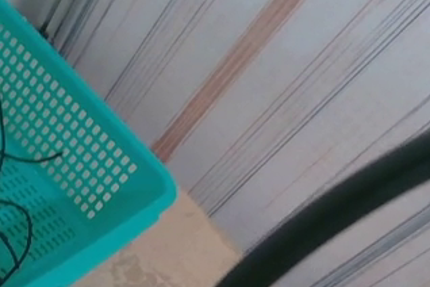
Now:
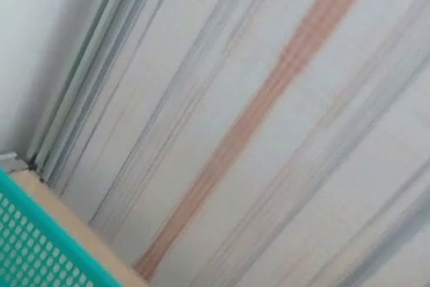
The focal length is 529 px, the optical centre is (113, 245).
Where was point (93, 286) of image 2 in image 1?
[122, 153]
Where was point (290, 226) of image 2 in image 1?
[324, 112]
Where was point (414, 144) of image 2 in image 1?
out of view
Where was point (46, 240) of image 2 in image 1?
[72, 100]
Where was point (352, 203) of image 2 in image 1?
[397, 88]
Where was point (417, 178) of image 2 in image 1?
out of view
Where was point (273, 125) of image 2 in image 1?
out of view
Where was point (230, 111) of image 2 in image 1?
out of view
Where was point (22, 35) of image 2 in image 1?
out of view
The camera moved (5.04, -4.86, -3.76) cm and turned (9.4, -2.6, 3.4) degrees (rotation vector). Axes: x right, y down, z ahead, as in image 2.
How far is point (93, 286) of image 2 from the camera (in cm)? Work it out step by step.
Match in image 1: (122, 153)
Lens distortion: small
Corrected for the turn = (122, 153) rotated by (-9.4, 2.6, -3.4) degrees = (143, 240)
Shift in x = 143 − 93 = 50 px
Pixels from centre = 143 − 113 = 30 px
Depth = (focal length × move right − pixels from centre × move ahead) ÷ shift = (529 × 5.04 − 30 × (-3.76)) ÷ 50 = (2666.16 − (-112.8)) ÷ 50 = 2778.96 ÷ 50 = 55.6 cm
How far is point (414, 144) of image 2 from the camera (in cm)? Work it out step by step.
Match in image 1: out of view, so can't triangulate
Estimated depth ≈ 57.9 cm
